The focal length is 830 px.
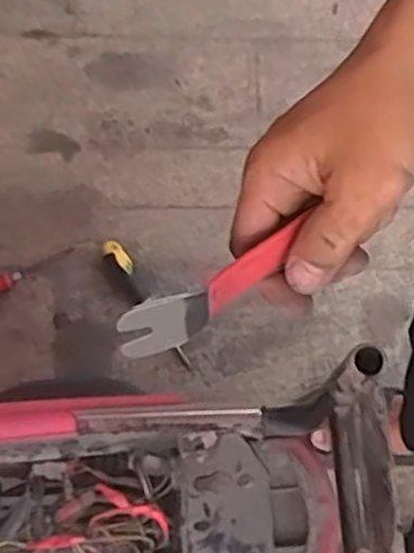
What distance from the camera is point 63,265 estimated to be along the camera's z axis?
1.186 meters

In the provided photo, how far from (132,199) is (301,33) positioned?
38.6 cm

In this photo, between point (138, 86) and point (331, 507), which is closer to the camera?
point (331, 507)

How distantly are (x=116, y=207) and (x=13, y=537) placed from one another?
0.679 meters

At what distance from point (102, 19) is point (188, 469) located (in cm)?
90.2

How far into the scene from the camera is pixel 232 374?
116.1cm

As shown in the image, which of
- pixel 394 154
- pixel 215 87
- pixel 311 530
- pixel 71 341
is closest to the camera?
pixel 394 154

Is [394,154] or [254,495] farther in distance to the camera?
[254,495]

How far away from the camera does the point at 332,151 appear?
339 millimetres

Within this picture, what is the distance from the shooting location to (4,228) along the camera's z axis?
3.924 ft

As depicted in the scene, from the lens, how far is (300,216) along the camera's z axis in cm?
36.1

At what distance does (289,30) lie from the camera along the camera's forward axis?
131.6cm

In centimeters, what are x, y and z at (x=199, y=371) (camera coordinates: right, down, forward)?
(-1.0, 13.2, 115.8)

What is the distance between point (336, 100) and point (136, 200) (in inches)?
35.33

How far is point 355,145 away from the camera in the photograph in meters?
0.337

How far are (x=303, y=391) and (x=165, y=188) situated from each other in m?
0.360

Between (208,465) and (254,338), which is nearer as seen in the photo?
(208,465)

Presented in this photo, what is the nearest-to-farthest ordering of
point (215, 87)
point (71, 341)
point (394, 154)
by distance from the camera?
point (394, 154) < point (71, 341) < point (215, 87)

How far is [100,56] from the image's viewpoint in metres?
1.280

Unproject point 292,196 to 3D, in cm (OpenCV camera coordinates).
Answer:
(3.8, -3.5, 36.4)

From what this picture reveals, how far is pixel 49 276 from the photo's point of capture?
118.4cm

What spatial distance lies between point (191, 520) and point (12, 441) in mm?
144

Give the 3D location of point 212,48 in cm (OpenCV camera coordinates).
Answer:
(0.9, -35.5, 130.1)
